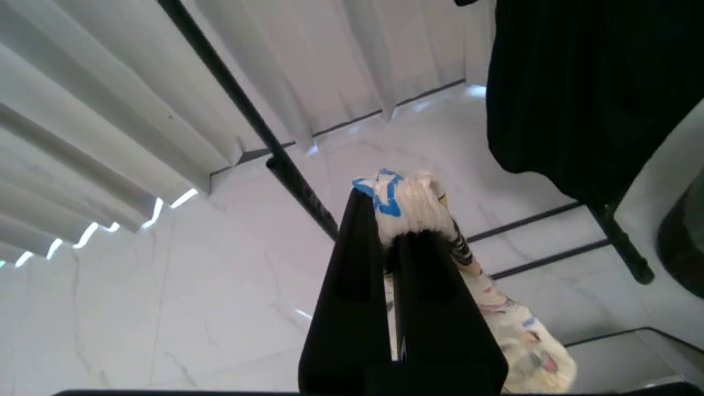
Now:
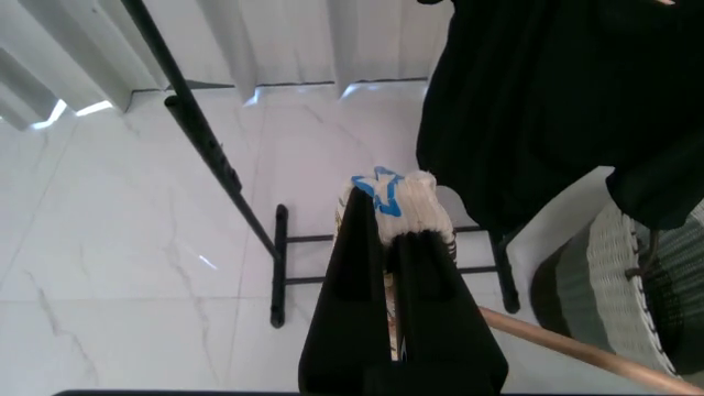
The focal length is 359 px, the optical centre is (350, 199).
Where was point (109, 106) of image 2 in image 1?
[195, 192]
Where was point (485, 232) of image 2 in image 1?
[584, 207]
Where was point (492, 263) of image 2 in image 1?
[603, 237]
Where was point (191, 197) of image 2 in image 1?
[285, 252]
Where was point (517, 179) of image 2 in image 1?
[610, 138]
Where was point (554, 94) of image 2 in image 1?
[627, 40]
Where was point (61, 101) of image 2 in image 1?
[158, 199]
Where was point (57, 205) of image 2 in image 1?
[176, 289]
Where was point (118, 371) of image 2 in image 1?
out of view
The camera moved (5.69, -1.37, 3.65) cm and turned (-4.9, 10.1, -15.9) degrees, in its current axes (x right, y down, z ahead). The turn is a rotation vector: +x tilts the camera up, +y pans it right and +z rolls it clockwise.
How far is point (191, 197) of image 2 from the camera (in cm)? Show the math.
Match in image 1: (285, 252)
Lens distortion: small
With the camera's turn undone = (285, 252) rotated by (4.9, -10.1, 15.9) degrees = (210, 194)
Parallax in x = 210 − 191 = 19 px
Pixels from centre = 210 − 350 = -140 px
Depth = (focal length × move right − pixels from centre × move ahead) ÷ parallax = (359 × 5.69 − (-140) × 3.65) ÷ 19 = (2042.71 − (-511)) ÷ 19 = 2553.71 ÷ 19 = 134.4 cm
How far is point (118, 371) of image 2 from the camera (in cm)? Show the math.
Match in image 1: out of view, so can't triangulate
Estimated depth ≈ 104.5 cm
